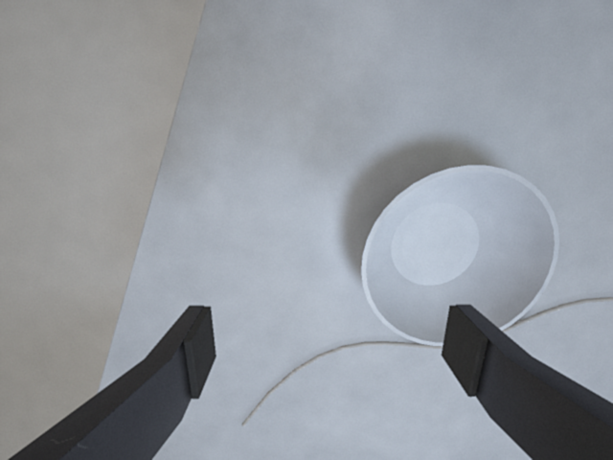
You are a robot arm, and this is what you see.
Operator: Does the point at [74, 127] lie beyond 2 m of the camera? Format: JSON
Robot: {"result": false}
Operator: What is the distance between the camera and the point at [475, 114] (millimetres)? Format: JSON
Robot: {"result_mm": 196}
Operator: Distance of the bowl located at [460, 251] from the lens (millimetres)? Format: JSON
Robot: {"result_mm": 221}
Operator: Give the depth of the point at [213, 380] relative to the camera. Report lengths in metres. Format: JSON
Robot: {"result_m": 0.262}
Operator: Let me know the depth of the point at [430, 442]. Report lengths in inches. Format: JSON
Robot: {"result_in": 11.3}
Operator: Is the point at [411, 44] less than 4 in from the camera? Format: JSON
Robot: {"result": false}
